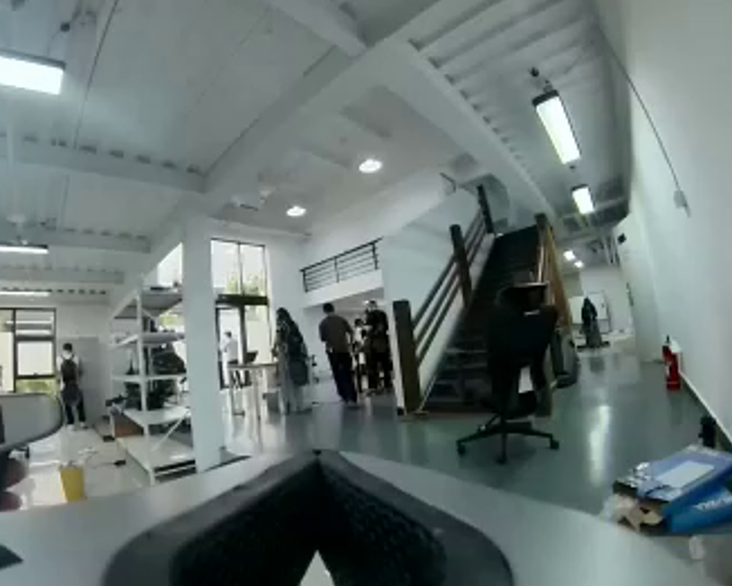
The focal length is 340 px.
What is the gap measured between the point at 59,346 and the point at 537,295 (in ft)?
20.398

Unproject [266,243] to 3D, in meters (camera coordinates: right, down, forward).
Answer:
(-1.643, -0.819, 5.416)

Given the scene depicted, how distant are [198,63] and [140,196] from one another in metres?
1.739

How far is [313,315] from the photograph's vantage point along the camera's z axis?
5634 millimetres

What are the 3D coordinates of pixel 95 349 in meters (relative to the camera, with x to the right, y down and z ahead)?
(-4.255, 0.916, 4.390)

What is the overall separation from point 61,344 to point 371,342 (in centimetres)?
493.7

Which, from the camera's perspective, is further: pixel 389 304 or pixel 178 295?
pixel 389 304

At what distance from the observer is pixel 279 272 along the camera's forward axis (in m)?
5.465

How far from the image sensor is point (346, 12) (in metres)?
1.499

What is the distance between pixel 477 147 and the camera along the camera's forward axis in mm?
2722

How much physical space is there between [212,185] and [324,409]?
299.0 centimetres

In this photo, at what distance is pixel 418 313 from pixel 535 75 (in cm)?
253.4

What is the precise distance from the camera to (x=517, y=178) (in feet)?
11.145

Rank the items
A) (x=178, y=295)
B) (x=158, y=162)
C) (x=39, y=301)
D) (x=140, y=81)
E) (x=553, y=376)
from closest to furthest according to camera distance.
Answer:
(x=140, y=81), (x=158, y=162), (x=178, y=295), (x=553, y=376), (x=39, y=301)

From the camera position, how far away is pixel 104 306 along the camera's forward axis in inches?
179.06

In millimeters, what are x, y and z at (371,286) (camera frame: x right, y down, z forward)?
(87, -100, 5163)

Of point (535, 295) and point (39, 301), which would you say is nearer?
point (535, 295)

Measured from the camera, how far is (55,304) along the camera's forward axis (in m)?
4.159

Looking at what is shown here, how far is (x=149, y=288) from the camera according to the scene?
2645mm

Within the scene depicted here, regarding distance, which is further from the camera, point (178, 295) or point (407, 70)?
point (178, 295)

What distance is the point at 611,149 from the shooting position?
10.386ft

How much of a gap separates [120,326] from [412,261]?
150.46 inches

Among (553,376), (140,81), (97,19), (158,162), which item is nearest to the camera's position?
(97,19)
